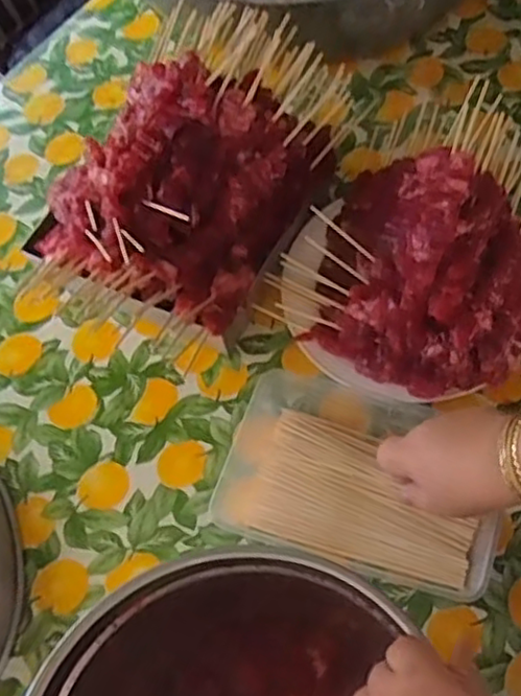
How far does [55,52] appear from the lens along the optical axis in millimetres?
958

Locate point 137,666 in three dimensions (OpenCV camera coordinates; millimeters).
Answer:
(-87, 234, 509)

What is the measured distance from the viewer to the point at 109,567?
0.619m

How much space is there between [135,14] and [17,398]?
53.9 centimetres

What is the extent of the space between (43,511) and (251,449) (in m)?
0.194

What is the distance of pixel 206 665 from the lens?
20.29 inches

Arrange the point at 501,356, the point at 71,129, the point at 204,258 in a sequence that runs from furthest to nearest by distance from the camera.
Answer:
the point at 71,129, the point at 204,258, the point at 501,356

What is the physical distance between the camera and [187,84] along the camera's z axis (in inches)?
26.63

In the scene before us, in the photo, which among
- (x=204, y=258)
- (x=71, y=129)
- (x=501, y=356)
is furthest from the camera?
(x=71, y=129)

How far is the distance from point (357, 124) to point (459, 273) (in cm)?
30.8

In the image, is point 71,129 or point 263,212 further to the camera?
point 71,129

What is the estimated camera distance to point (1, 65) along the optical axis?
143.9 centimetres

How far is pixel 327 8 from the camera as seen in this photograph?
0.714 meters

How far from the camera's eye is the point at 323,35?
0.735 m

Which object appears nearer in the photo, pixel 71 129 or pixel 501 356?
pixel 501 356

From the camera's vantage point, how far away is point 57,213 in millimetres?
726

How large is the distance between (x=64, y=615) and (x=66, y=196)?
388 millimetres

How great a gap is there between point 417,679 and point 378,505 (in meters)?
0.246

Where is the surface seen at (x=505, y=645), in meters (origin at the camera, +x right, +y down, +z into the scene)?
(0.201, 0.243, 0.539)

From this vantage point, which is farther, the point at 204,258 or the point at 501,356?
the point at 204,258

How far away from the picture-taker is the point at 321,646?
0.514 m

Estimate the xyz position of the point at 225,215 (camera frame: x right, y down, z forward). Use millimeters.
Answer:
(-28, -118, 680)
